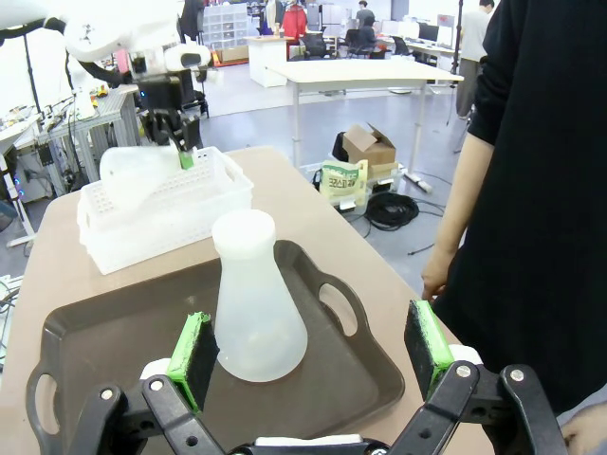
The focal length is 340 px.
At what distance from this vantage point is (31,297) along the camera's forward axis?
0.434 m

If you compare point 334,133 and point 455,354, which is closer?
point 455,354

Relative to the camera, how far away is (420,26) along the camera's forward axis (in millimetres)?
5358

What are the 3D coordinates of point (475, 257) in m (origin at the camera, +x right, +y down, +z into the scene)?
(0.242, 0.029, 0.445)

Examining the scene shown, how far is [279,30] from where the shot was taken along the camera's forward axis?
18.089 feet

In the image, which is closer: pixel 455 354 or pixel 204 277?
pixel 455 354

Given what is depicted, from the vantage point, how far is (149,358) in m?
0.362

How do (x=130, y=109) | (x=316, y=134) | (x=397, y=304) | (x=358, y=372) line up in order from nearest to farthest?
(x=358, y=372) → (x=397, y=304) → (x=130, y=109) → (x=316, y=134)

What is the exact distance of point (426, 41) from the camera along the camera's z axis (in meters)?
5.412

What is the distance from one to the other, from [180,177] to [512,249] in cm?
58.9

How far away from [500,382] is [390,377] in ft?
0.868

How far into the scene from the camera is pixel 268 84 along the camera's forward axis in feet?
16.582

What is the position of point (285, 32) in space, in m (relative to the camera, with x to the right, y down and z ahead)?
(-0.334, -3.738, 5.529)

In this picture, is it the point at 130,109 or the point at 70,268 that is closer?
the point at 70,268

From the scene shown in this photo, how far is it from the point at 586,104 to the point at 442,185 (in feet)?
7.942

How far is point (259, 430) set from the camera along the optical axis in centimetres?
29.7

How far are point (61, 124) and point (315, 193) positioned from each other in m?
2.023

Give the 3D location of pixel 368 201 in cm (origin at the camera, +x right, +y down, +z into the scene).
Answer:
(40.2, -22.3, 212.5)

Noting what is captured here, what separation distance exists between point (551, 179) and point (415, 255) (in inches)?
63.00

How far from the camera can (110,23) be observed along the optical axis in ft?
1.197

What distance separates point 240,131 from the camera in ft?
11.348

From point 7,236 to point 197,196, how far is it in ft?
8.780

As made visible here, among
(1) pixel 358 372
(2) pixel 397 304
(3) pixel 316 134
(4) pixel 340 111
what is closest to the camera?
(1) pixel 358 372
